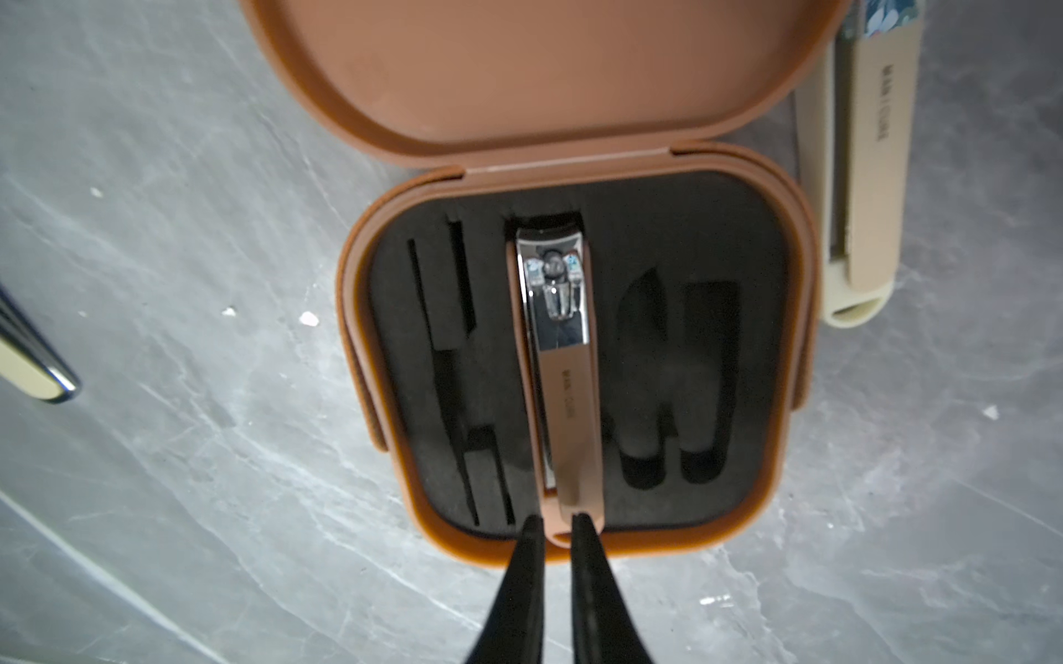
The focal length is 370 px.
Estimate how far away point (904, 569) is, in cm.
14.7
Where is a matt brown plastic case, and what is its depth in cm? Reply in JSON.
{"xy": [558, 109], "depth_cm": 7.1}
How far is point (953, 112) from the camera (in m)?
0.090
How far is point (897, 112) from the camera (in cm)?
8.0
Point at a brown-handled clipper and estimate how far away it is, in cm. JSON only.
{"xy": [548, 254], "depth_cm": 7.9}
